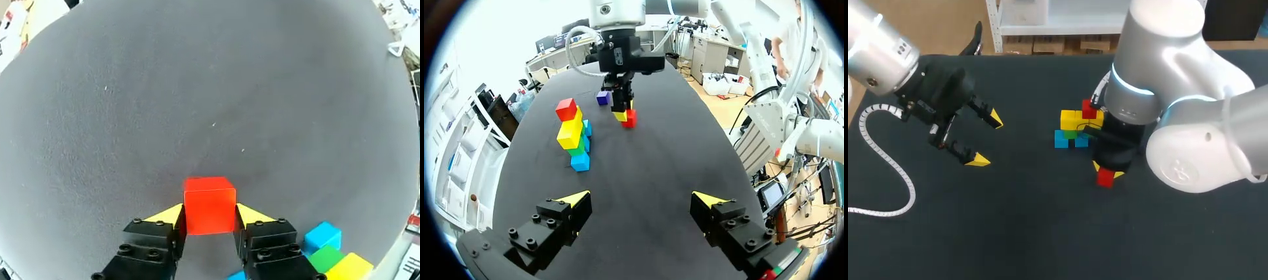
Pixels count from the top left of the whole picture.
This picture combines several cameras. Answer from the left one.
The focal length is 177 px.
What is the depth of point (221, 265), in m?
0.135
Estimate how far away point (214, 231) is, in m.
0.098
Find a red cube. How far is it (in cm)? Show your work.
Position in the image: (209, 206)
Edges: (184, 206), (235, 206)
Span in pixels = 235 − 184 = 51 px
Real span ≈ 2.9 cm
Distance = focal length × real span / span in pixels = 177 × 2.9 / 51 = 10.1 cm
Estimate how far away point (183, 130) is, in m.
0.128
